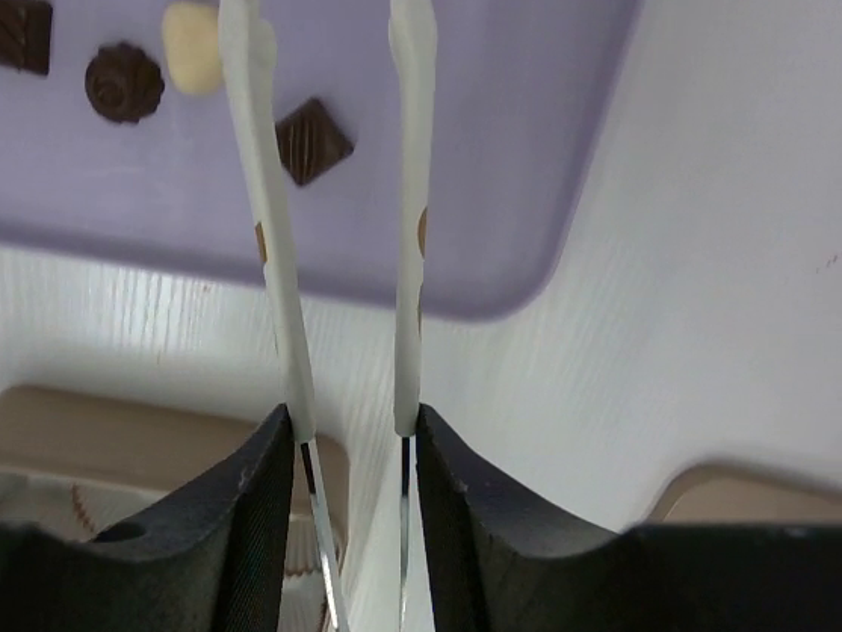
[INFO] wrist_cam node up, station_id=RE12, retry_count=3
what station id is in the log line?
RE12

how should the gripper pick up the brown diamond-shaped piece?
Close slowly on opposite sides with light force, since it looks like a chocolate and could crack or smear.

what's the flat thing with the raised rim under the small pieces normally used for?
It's a tray, normally used for holding or carrying small items.

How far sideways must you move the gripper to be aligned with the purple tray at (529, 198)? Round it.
7 centimeters right

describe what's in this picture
Two long pale gripper fingers reach over a purple tray holding a few dark brown pieces and a cream one, on a white surface with tan objects near the bottom.

